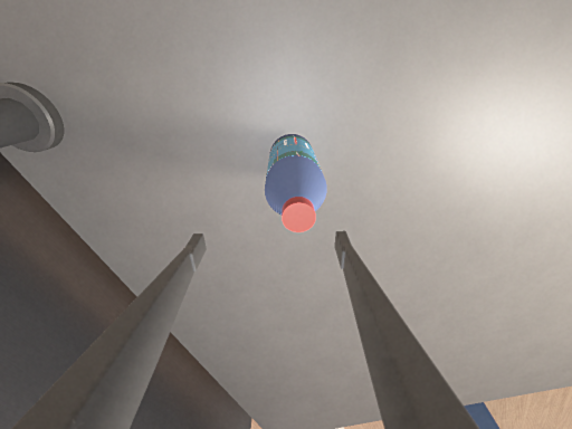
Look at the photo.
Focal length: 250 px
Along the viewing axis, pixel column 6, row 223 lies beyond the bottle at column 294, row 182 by 0.20 m.
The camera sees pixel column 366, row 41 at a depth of 0.32 m.
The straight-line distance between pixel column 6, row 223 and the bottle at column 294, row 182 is 0.54 m.
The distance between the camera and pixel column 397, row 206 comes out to 0.43 m.
